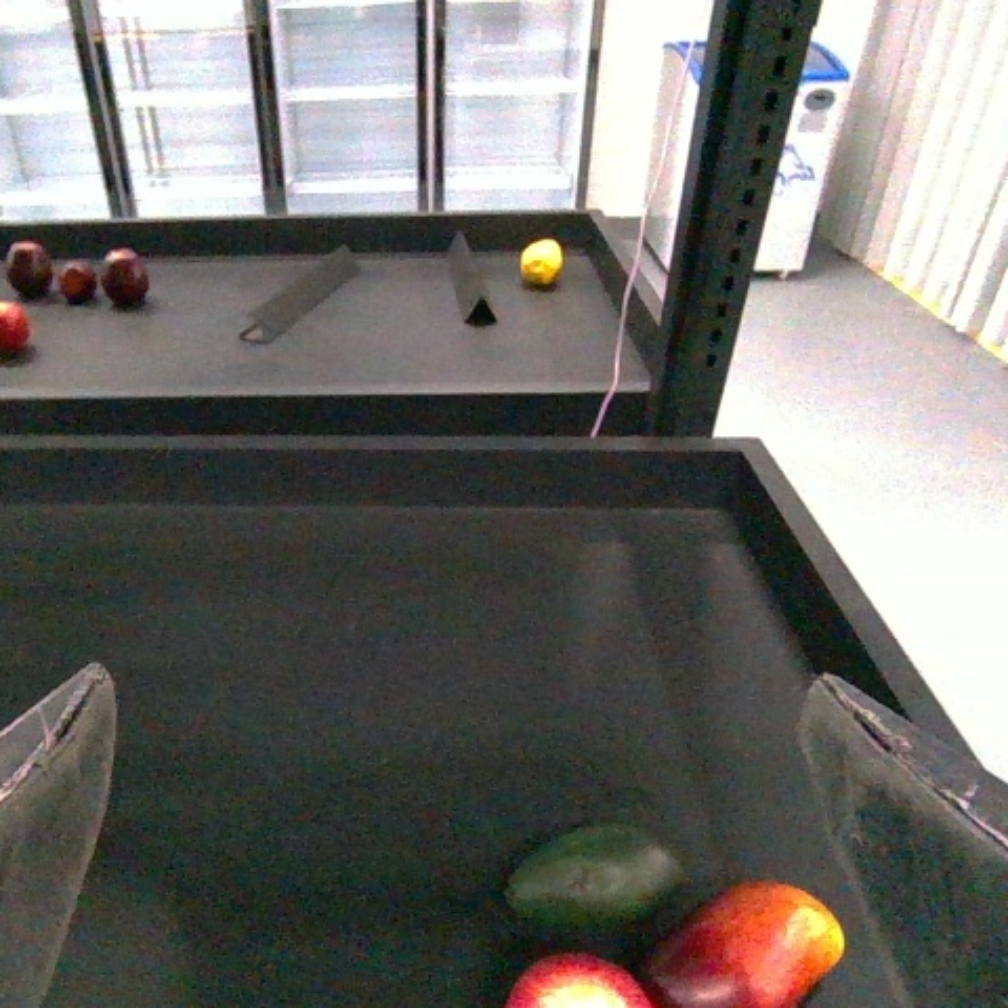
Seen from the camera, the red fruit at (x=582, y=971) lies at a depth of 39.6 cm.
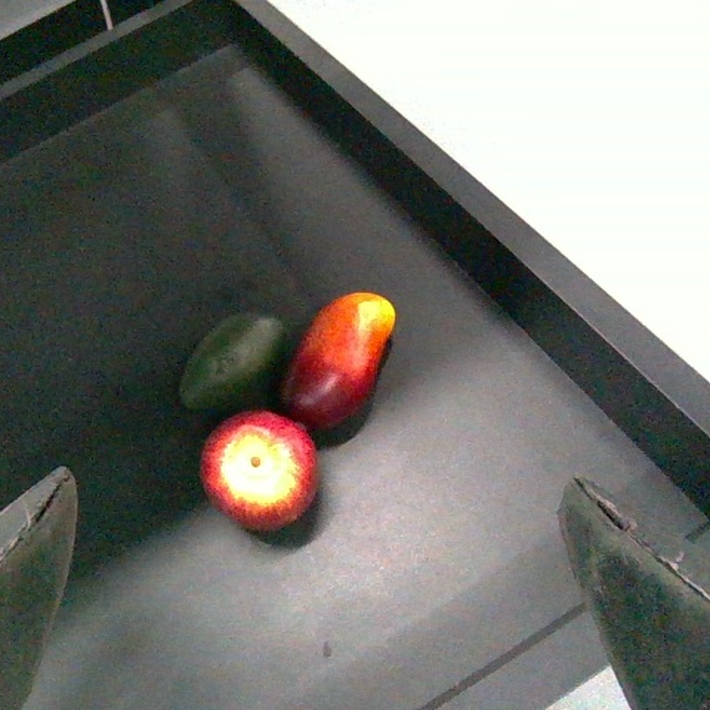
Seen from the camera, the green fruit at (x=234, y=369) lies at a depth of 44.5 cm.
